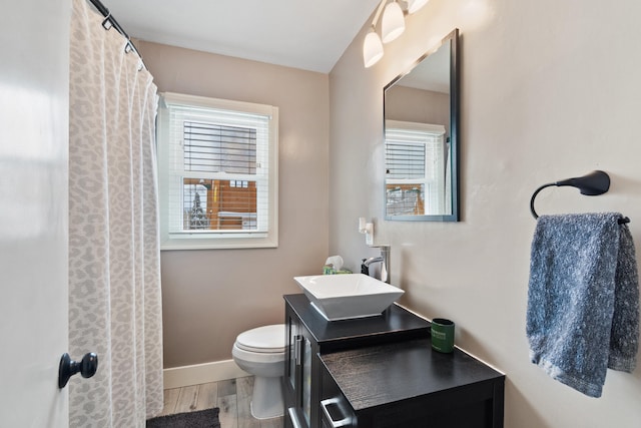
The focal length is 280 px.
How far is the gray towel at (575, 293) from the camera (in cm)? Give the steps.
Opposite edges: (588, 213), (588, 396)
Actual span ≈ 38.6 cm
Span in the image = 396 - 213 = 183 px
Depth = focal length · actual span / span in the image = 280 · 38.6 / 183 = 59.1 cm
